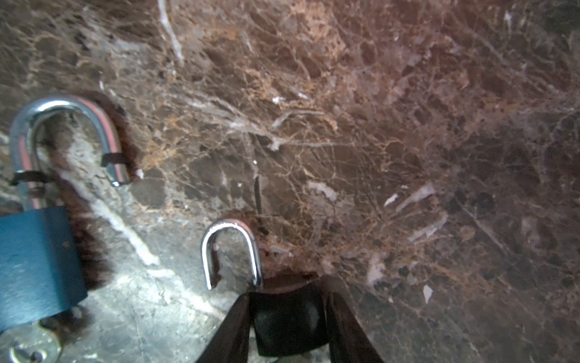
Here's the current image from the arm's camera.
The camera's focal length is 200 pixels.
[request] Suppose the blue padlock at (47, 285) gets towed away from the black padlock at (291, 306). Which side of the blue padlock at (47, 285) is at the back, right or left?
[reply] right
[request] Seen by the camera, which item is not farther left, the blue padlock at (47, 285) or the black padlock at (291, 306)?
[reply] the black padlock
